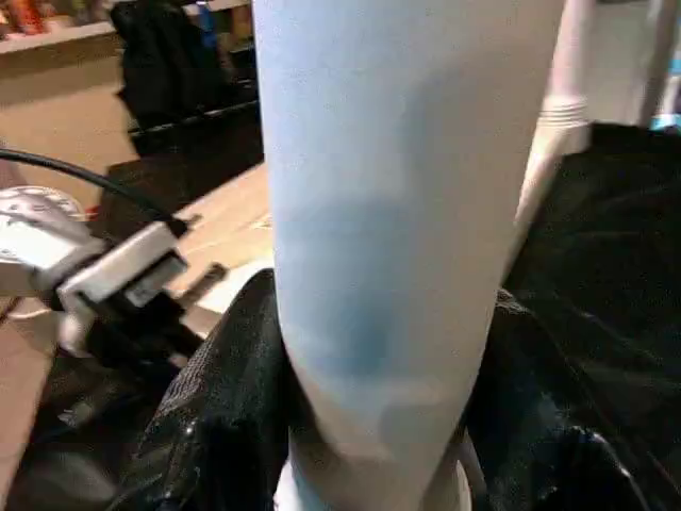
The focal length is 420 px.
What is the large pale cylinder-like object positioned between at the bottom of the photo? Two shiny black gripper fingers
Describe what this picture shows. A large smooth white object fills the middle of the view between black gripper fingers, with a white and black device and cable on the left and dark surfaces behind.
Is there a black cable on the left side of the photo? Yes, a black cable runs in from the left side.
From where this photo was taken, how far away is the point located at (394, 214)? Close to 5.2 cm.
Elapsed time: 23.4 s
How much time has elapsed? The elapsed time is 23.4 seconds.
